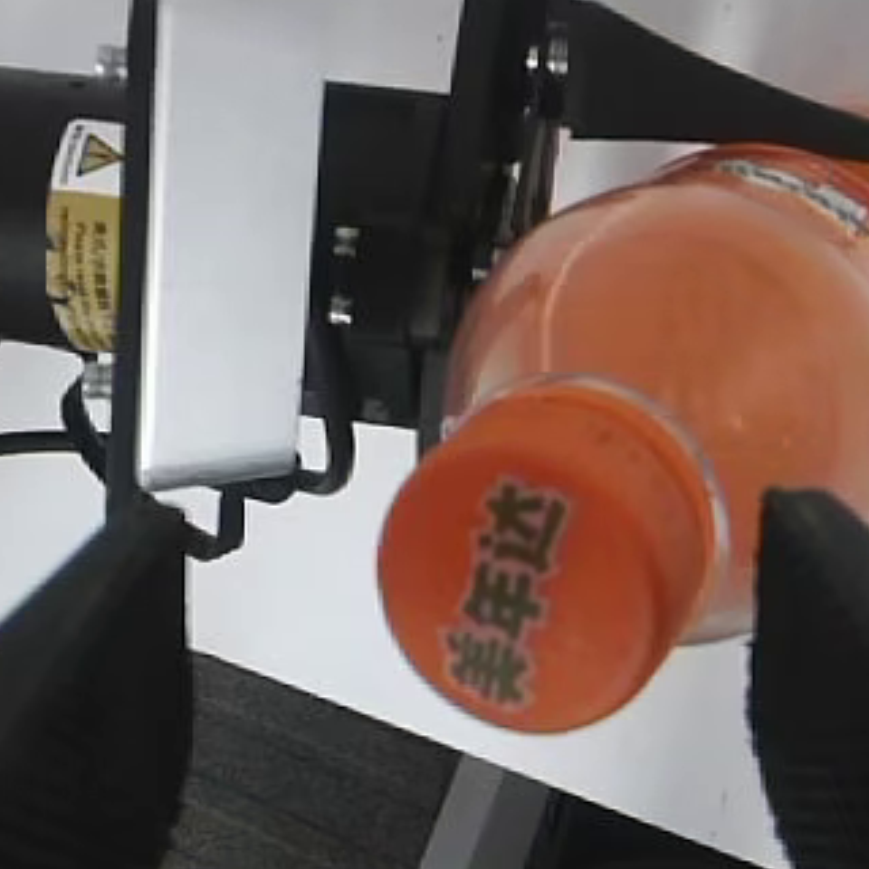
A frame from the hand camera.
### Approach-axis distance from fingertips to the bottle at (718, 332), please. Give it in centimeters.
roughly 4.7 cm

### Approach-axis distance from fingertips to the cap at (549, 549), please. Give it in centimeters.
roughly 0.8 cm

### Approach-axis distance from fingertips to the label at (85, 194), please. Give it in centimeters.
roughly 13.9 cm

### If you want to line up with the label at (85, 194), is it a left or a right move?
left

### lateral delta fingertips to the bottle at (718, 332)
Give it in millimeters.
right: 31 mm

